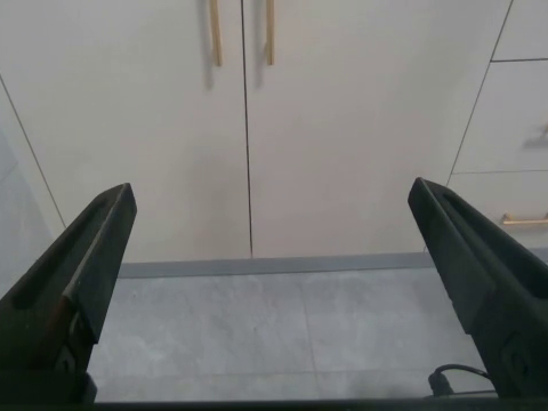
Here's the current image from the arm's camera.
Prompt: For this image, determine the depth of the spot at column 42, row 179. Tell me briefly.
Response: It's roughly 0.714 meters from the lens.

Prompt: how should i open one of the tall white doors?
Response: pull gently on its handle

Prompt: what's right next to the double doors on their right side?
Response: a stack of white drawers

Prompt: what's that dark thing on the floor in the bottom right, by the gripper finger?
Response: it looks like a black cable with a thicker piece at one end.

